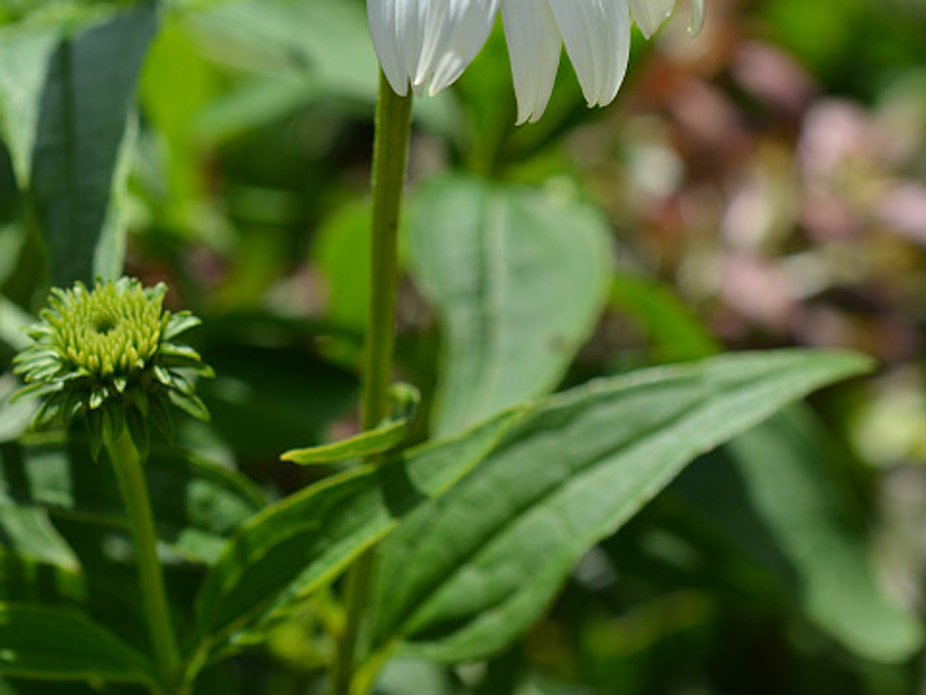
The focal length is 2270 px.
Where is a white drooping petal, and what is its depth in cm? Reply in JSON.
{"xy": [525, 16], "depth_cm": 27.5}
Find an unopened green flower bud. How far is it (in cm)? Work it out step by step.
Pixel: (112, 361)
Opposite edges: (31, 338), (209, 375)
Apparent size = √((209 − 31)² + (375 − 338)²) = 182 px
Real size ≈ 2.2 cm
Distance from the camera = focal length × real size ÷ apparent size = 2270 × 2.2 ÷ 182 = 27.4 cm
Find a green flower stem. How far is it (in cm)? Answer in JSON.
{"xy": [375, 414], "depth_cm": 30.8}
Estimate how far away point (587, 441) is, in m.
0.336
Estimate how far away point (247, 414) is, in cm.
38.1
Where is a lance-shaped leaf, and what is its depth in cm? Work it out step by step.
Pixel: (566, 495)
Opposite edges: (373, 630), (859, 356)
Apparent size = √((859 − 373)² + (630 − 356)²) = 558 px
Real size ≈ 8.3 cm
Distance from the camera = focal length × real size ÷ apparent size = 2270 × 8.3 ÷ 558 = 33.8 cm
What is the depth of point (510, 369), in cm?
38.2
